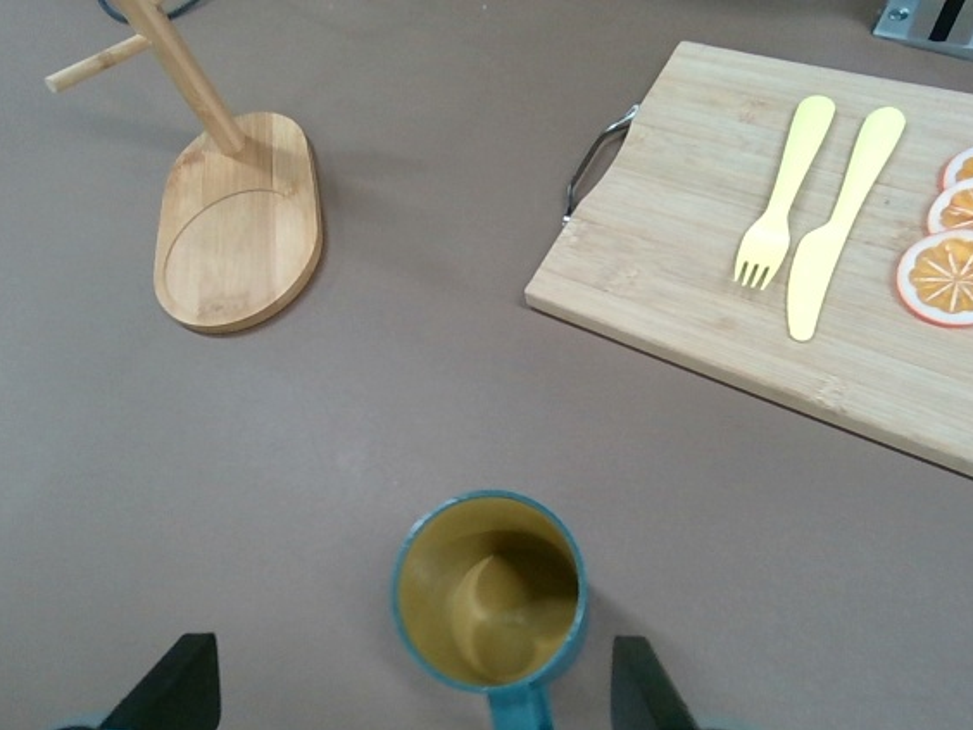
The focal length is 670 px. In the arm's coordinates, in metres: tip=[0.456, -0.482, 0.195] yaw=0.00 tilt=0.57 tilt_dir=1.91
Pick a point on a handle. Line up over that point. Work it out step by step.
Handle: at (518, 711)
Spot straight below the gripper: (495, 699)
Gap right in the picture ≈ 0.009 m
Gap up in the picture ≈ -0.005 m
Picture right, in the arm's axes = (cos(yaw), sin(yaw)) = (cos(0.00), sin(0.00)) = (1.000, 0.000)
Picture up, in the arm's axes = (-sin(yaw), cos(yaw)) = (0.000, 1.000)
Move = gap right · picture right + gap up · picture up = 0.009 · (1.000, 0.000) + (-0.005) · (0.000, 1.000) = (0.009, -0.005) m
Goal = tip + move = (0.456, -0.482) + (0.009, -0.005) = (0.465, -0.487) m
Length of the move = √(0.009² + (-0.005)²) = 0.010 m
Already lined up (within 0.02 m)? 0.010 < 0.02, so yes
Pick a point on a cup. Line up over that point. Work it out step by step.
Cup: at (489, 594)
Spot straight below the gripper: (495, 699)
Gap right in the picture ≈ -0.015 m
Gap up in the picture ≈ 0.059 m
Picture right, in the arm's axes = (cos(yaw), sin(yaw)) = (cos(0.00), sin(0.00)) = (1.000, 0.000)
Picture up, in the arm's axes = (-sin(yaw), cos(yaw)) = (0.000, 1.000)
Move = gap right · picture right + gap up · picture up = -0.015 · (1.000, 0.000) + 0.059 · (0.000, 1.000) = (-0.015, 0.059) m
Goal = tip + move = (0.456, -0.482) + (-0.015, 0.059) = (0.441, -0.423) m
Length of the move = √((-0.015)² + 0.059²) = 0.061 m
Already lined up (within 0.02 m)? 0.061 ≥ 0.02, so no
